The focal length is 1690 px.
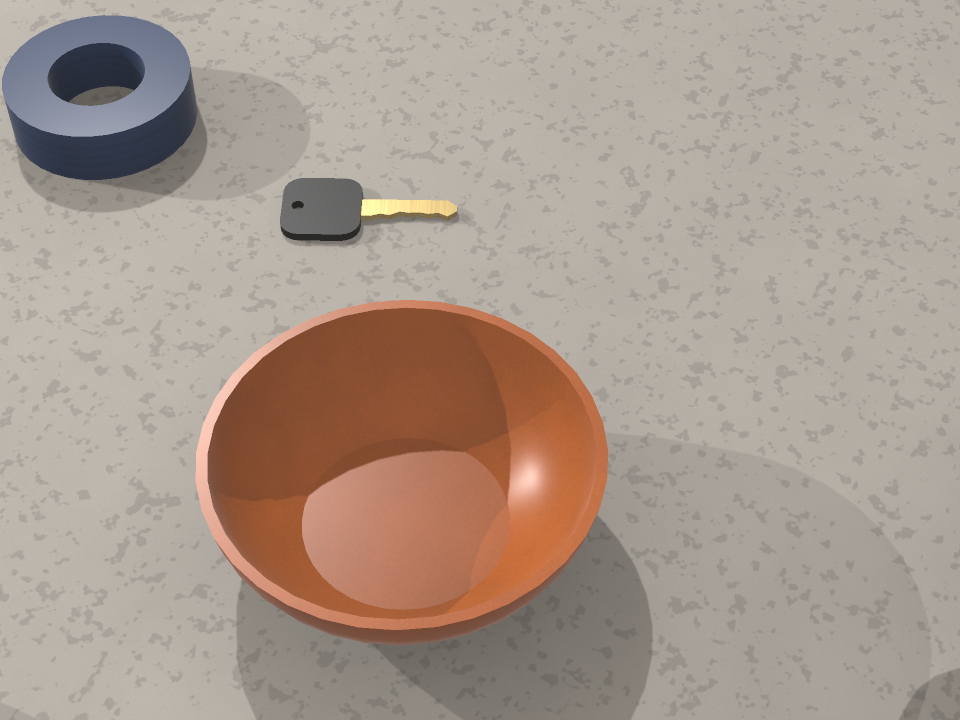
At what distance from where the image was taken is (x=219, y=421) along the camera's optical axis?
1.466 ft

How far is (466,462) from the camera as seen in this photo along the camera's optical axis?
0.475 metres

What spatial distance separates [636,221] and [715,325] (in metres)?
0.049

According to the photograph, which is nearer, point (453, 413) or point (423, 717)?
point (423, 717)

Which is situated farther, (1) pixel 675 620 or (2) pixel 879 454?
(2) pixel 879 454

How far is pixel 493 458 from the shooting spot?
1.554 ft

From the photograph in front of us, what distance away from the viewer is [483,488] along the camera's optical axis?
0.469 m

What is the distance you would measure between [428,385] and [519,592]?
0.089m

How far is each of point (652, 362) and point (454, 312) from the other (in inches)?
2.72

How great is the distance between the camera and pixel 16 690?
17.02 inches

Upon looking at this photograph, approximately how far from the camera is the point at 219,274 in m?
0.527

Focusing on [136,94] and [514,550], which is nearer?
[514,550]

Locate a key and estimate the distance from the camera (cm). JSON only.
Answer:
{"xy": [344, 209], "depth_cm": 54.2}

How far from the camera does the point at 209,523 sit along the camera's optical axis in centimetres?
42.4

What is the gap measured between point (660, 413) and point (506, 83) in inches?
6.00

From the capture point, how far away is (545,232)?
53.9cm

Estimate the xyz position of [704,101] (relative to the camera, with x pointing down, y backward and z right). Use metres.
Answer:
(-0.089, -0.580, 0.077)

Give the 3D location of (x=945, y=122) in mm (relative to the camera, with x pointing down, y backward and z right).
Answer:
(-81, -574, 158)
